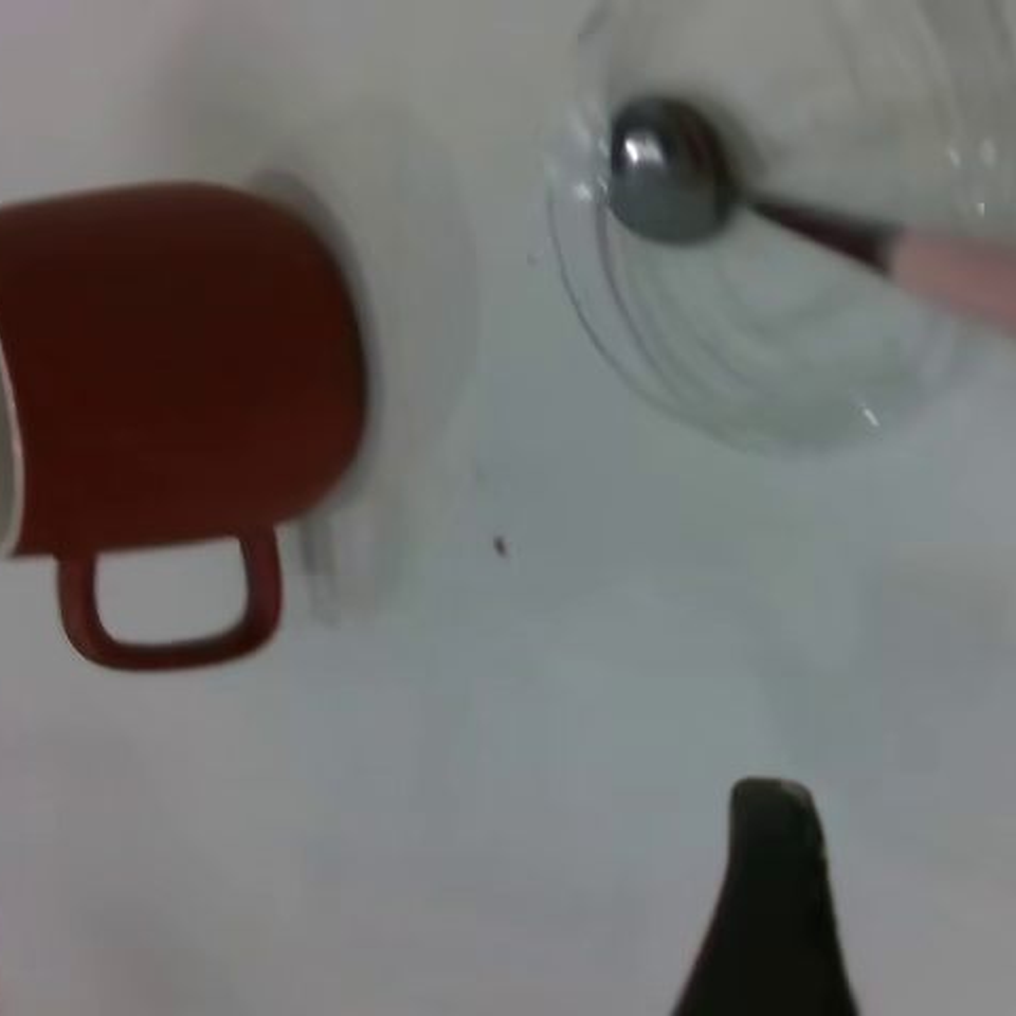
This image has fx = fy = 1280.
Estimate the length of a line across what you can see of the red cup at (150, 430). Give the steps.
Physical size: about 12.2 cm
Opposite edges: (150, 187), (150, 669)
Size in pixels = 669 - 187 = 482 px
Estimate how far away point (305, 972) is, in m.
0.443
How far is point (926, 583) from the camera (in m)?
0.220
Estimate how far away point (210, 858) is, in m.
0.486
